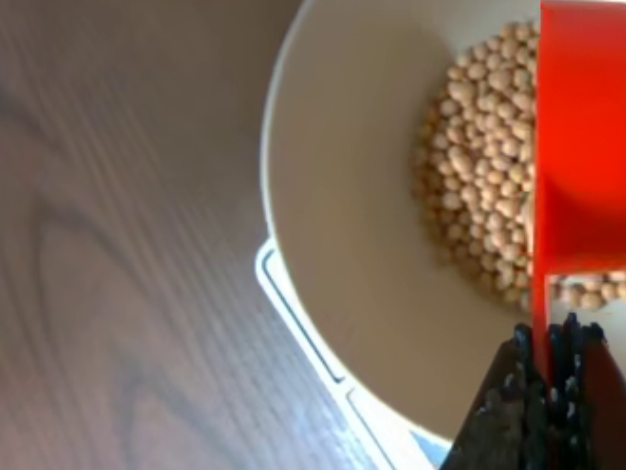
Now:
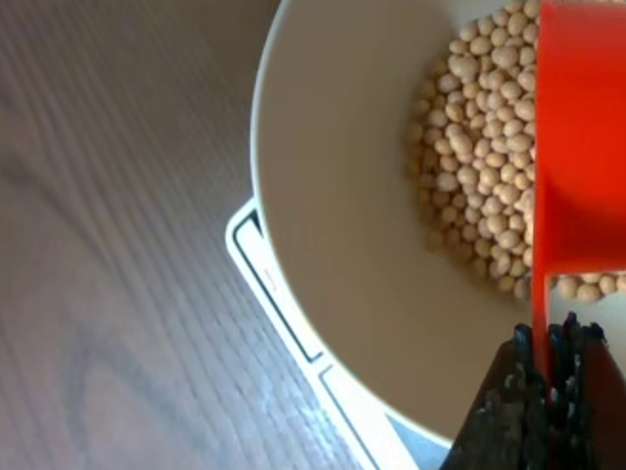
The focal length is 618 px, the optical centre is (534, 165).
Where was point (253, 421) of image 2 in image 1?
[288, 443]
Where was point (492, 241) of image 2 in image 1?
[496, 255]
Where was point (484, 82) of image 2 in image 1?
[482, 104]
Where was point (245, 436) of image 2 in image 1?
[281, 458]
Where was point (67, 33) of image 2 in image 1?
[111, 86]
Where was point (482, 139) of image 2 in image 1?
[482, 158]
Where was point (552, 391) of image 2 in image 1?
on the gripper
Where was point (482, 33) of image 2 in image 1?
[478, 58]
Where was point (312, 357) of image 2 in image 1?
[338, 378]
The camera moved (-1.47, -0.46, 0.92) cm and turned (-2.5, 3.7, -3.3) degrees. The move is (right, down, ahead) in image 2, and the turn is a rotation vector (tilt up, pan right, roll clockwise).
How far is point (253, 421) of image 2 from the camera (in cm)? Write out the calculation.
Same point in image 1: (288, 443)
Lens distortion: small
Corrected for the turn = (288, 443) rotated by (2.5, -3.7, 3.3) degrees = (230, 403)
Parallax in x = 230 - 253 = -23 px
Pixels from centre = 230 - 534 = -304 px
Depth = (focal length · move right - pixels from centre · move ahead) / parallax = (618 · (-1.47) - (-304) · 0.92) / (-23) = (-908.46 - (-279.68)) / (-23) = -628.78 / (-23) = 27.3 cm
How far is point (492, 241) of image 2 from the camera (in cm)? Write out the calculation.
Same point in image 1: (496, 255)
Lens distortion: small
Corrected for the turn = (496, 255) rotated by (2.5, -3.7, 3.3) degrees = (452, 225)
Parallax in x = 452 - 492 = -40 px
Pixels from centre = 452 - 534 = -82 px
Depth = (focal length · move right - pixels from centre · move ahead) / parallax = (618 · (-1.47) - (-82) · 0.92) / (-40) = (-908.46 - (-75.44)) / (-40) = -833.02 / (-40) = 20.8 cm
